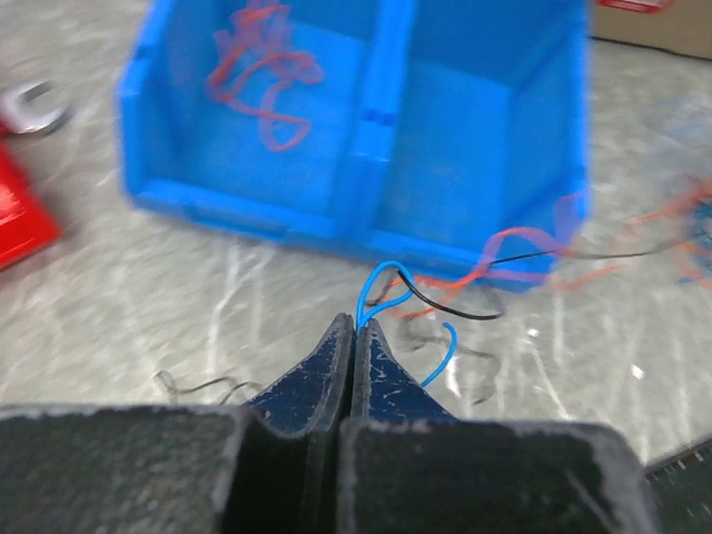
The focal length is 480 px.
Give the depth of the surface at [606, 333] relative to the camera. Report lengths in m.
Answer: About 0.421 meters
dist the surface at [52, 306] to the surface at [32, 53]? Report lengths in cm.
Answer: About 21.0 centimeters
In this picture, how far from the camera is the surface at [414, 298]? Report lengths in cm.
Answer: About 39.6 centimeters
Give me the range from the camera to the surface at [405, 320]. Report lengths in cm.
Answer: About 38.9 centimeters
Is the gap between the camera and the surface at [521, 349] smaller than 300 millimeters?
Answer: No
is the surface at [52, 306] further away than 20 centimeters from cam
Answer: Yes
